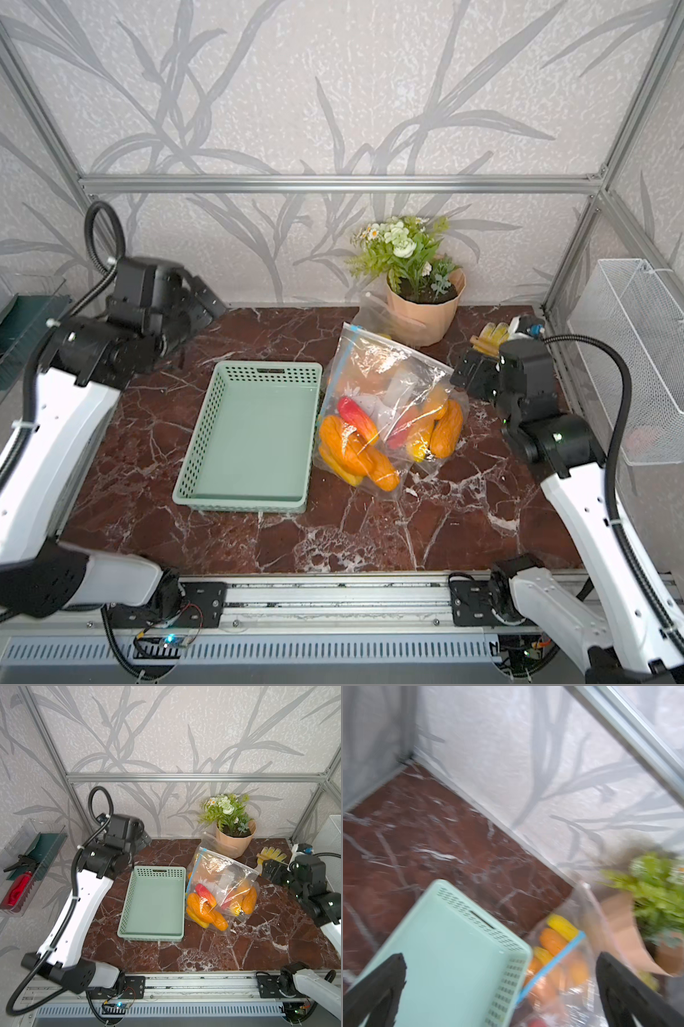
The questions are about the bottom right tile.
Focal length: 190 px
What's the move from fingertips to the bag at pixel (560, 978), per gripper axis? Use a full sentence. Your fingertips get to the bag at pixel (560, 978) if you move the hand 0.147 meters right, 0.362 meters down and 0.221 meters forward.
